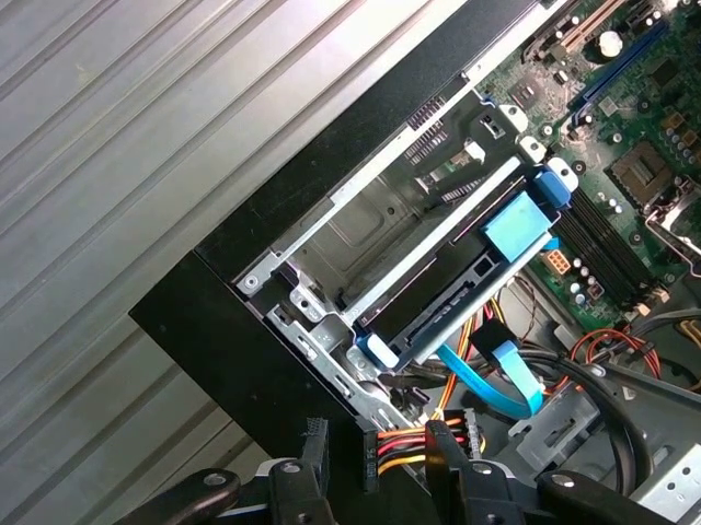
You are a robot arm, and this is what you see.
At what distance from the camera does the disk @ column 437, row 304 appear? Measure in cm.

19.5

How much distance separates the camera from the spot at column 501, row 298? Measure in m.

0.349

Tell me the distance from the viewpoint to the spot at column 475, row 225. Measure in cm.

19.5

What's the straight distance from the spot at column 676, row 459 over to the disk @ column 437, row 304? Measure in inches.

5.3

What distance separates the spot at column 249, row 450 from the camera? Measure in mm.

346

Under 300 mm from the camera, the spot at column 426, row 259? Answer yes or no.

Yes

